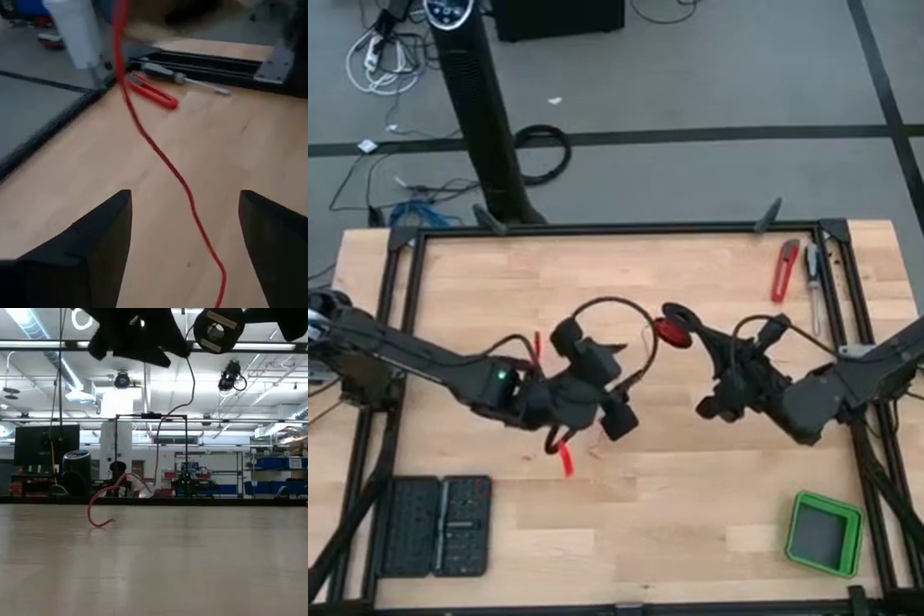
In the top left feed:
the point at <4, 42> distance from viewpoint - 341 centimetres
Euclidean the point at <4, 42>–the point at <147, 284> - 390 centimetres
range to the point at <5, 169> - 45 centimetres
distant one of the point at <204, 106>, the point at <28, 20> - The point at <28, 20>
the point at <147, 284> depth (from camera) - 29 centimetres
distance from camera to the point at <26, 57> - 295 centimetres
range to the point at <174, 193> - 37 centimetres
